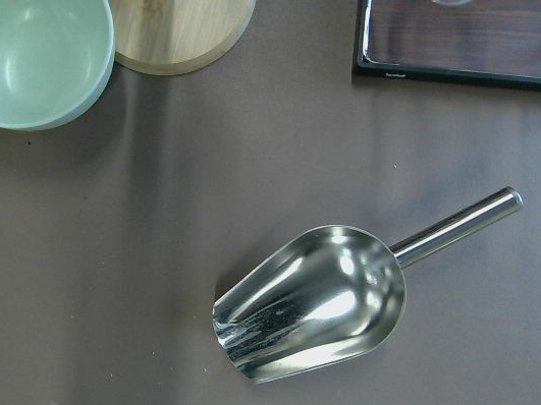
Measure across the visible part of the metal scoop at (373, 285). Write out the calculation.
Physical size ≈ 8.0 cm
Opposite edges: (355, 227), (389, 333)
Size in pixels = √((389 − 355)² + (333 − 227)²) = 111 px
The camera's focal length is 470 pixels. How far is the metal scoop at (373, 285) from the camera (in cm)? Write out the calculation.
Depth = focal length × physical size / size in pixels = 470 × 8.0 / 111 = 33.9 cm
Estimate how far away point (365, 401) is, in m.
0.375
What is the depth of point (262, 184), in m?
0.384
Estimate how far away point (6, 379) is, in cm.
37.9
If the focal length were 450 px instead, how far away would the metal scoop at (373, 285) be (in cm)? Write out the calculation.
Depth = focal length × physical size / size in pixels = 450 × 8.0 / 111 = 32.4 cm
